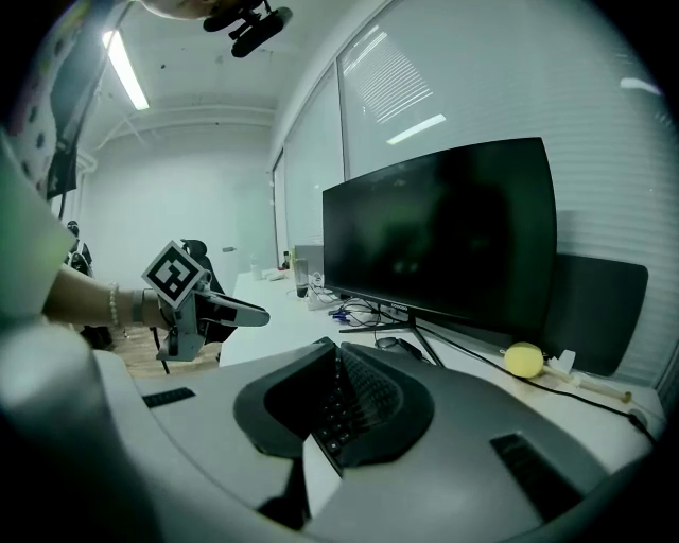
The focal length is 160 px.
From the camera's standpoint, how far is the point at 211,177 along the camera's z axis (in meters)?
2.098

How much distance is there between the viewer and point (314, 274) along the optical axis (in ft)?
3.326

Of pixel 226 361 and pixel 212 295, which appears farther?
pixel 226 361

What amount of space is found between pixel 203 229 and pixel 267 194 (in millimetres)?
1290

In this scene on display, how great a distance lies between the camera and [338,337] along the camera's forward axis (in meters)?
0.447

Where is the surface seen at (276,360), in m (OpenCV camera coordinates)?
(-0.033, 0.049, 0.076)

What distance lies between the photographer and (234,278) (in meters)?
2.503

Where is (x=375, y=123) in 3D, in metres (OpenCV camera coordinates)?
(0.164, -0.649, 0.560)

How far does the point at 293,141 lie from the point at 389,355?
6.923ft

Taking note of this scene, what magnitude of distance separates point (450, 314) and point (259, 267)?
4.244 feet

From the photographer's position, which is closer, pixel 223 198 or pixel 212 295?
pixel 212 295

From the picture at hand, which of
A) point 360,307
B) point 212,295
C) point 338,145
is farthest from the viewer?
point 338,145

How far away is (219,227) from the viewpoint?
228.9cm

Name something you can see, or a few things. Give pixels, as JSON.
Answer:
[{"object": "keyboard", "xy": [355, 408]}]

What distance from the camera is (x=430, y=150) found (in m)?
0.402

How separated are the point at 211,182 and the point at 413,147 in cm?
312.6

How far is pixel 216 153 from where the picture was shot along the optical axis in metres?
2.063

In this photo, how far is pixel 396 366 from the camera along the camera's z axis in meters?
0.070
